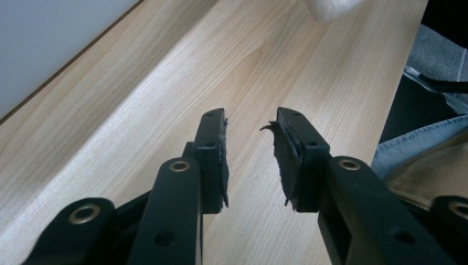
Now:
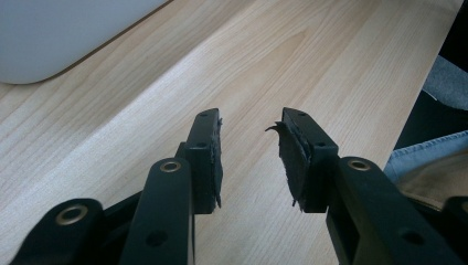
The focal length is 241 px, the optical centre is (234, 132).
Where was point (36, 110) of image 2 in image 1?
out of view
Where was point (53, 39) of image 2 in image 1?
out of view
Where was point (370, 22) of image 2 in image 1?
[335, 26]
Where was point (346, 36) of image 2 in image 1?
[312, 46]
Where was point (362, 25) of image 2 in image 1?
[328, 31]
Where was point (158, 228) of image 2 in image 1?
on the gripper
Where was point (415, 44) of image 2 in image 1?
[385, 42]
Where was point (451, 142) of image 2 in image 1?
[435, 132]
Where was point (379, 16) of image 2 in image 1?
[344, 17]
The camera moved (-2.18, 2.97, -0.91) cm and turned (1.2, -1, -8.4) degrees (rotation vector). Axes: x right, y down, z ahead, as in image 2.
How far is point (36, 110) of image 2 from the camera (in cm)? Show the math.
In image 1: out of view, so can't triangulate
Estimated depth: about 14.6 cm
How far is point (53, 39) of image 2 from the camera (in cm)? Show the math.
In image 1: out of view, so can't triangulate
Estimated depth: about 13.2 cm
